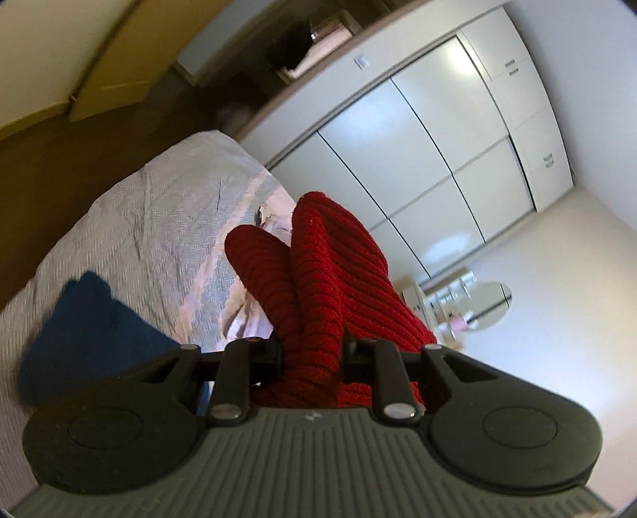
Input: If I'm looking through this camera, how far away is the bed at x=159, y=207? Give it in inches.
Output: Around 23.3 inches.
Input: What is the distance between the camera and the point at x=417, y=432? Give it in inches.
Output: Around 2.1 inches.
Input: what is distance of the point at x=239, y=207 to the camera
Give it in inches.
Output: Around 34.0 inches.
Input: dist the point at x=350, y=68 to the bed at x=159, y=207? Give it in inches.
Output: Around 57.8 inches.
